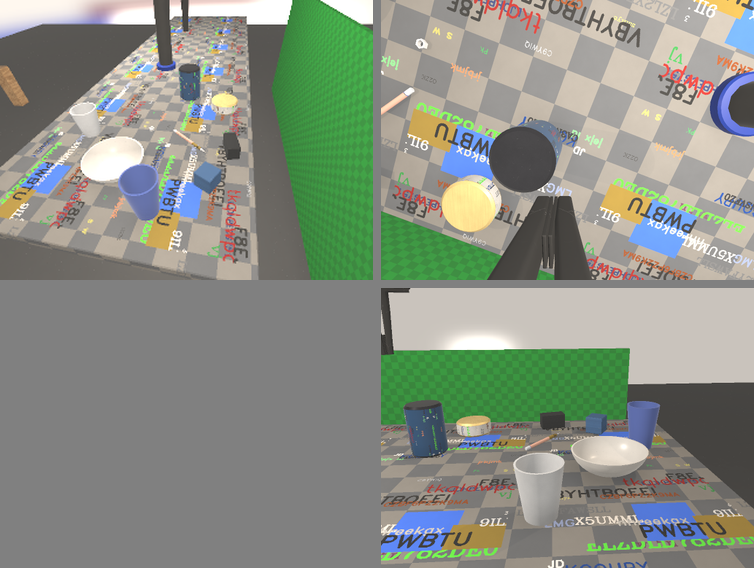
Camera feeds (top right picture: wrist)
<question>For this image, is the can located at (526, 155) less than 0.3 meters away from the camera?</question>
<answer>Yep.</answer>
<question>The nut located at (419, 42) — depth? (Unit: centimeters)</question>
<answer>Around 31 centimeters.</answer>
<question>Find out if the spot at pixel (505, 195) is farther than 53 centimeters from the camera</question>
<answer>Nope.</answer>
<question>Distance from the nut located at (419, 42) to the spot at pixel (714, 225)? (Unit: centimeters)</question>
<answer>Around 54 centimeters.</answer>
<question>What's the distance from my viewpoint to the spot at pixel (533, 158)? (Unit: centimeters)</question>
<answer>Around 22 centimeters.</answer>
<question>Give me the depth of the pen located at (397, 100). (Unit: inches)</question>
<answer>Around 13 inches.</answer>
